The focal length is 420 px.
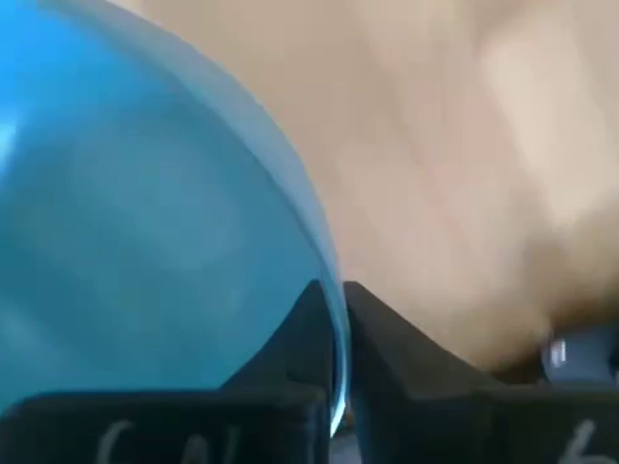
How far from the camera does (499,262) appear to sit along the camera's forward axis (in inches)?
10.63

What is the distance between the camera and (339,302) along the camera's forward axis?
8.8 centimetres

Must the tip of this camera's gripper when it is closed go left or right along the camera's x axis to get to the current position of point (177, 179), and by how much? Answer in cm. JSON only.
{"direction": "left", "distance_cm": 5.0}

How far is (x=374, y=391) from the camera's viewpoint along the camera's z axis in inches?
3.03

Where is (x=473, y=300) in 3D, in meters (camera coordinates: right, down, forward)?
(0.110, 0.046, 0.281)

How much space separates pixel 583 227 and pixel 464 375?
0.796ft

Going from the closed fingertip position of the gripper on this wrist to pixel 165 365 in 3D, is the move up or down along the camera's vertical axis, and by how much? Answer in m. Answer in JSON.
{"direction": "down", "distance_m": 0.027}

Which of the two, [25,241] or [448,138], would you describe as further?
[448,138]

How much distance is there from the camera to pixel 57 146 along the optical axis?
129 mm

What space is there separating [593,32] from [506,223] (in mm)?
110

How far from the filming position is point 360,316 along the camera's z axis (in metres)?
0.084

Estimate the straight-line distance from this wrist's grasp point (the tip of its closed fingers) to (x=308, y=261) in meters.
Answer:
0.021

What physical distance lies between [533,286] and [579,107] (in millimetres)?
112

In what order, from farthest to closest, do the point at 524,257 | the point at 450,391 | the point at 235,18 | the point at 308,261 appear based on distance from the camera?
the point at 524,257
the point at 235,18
the point at 308,261
the point at 450,391

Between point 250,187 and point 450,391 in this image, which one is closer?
point 450,391

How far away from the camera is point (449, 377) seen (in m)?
0.060

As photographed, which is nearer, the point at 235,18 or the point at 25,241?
the point at 25,241

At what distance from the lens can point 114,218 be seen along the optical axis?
0.136 meters

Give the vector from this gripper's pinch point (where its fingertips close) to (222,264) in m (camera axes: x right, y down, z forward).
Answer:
(-0.037, -0.008, 0.028)

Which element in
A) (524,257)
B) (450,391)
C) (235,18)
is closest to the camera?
(450,391)

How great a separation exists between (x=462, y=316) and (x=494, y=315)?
0.83 inches

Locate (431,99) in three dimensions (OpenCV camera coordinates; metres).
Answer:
(0.068, -0.074, 0.235)

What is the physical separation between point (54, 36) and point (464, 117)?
203mm

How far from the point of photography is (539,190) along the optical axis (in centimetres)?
25.0

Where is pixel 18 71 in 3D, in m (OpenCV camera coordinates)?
(-0.079, -0.044, 0.112)

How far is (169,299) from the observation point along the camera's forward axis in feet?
0.466

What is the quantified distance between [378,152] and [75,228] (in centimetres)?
16.9
